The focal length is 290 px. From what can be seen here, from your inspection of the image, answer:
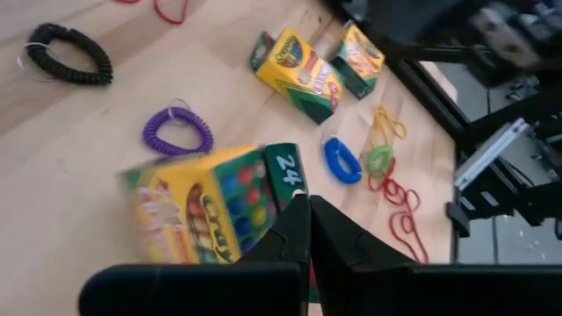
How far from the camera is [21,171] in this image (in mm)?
176

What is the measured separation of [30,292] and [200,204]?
12.1cm

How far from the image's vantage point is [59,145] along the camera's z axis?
0.629 feet

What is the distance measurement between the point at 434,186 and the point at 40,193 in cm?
47.2

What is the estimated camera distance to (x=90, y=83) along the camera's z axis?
0.21m

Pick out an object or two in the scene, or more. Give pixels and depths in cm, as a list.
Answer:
- crayon box (206, 206): 12.9 cm

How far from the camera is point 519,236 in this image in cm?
248.3

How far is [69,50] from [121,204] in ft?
0.41

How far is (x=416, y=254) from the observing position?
1.179 feet

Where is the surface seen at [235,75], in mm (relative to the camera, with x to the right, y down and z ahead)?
(-50, -90, 300)

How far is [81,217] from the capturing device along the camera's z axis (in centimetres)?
18.4

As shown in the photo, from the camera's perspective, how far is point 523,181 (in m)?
0.62

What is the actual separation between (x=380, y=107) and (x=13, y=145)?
0.42m

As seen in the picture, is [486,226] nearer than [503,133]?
No

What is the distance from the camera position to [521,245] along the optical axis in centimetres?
244.5

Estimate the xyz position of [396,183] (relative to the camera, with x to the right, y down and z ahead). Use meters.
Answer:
(0.156, 0.031, 0.391)

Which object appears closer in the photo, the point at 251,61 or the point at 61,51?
the point at 61,51

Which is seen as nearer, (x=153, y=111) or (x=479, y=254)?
(x=153, y=111)
